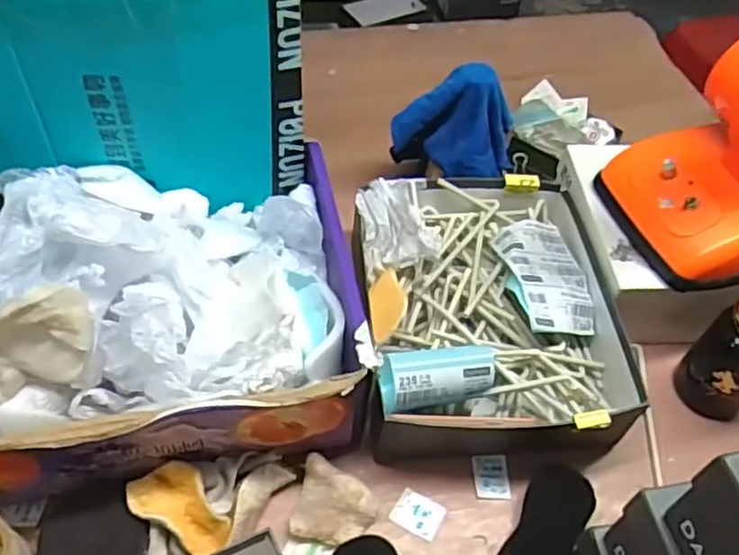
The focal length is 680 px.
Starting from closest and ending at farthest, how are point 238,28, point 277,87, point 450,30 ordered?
point 238,28
point 277,87
point 450,30

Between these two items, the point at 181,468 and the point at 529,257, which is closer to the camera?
the point at 181,468

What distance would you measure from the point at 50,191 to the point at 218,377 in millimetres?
242

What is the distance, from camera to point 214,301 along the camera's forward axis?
24.98 inches

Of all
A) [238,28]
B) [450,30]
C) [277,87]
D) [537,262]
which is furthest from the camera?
[450,30]

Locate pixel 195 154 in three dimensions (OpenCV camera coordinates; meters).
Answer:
(-0.182, -0.129, 0.713)

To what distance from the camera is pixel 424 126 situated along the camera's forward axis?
823 millimetres

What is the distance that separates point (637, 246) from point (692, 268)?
6.0 cm

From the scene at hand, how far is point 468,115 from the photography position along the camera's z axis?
78.3cm

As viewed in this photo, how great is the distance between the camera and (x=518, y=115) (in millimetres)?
914

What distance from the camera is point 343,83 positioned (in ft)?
3.603

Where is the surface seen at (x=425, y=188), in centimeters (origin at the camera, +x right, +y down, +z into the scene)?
(6.6, -10.5, 81.0)

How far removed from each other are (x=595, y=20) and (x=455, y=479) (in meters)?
0.869

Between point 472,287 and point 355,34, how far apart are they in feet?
1.783

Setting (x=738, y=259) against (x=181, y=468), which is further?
(x=738, y=259)

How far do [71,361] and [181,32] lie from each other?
0.978 ft

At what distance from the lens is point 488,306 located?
0.736 metres

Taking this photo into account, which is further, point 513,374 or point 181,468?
point 513,374

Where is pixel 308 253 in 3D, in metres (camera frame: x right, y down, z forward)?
(-0.061, -0.024, 0.685)

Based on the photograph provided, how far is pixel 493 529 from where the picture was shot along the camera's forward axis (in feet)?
2.149

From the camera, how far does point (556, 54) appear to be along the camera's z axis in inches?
47.29

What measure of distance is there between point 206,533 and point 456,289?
351 millimetres

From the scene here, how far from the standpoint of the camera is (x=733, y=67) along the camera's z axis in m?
0.668
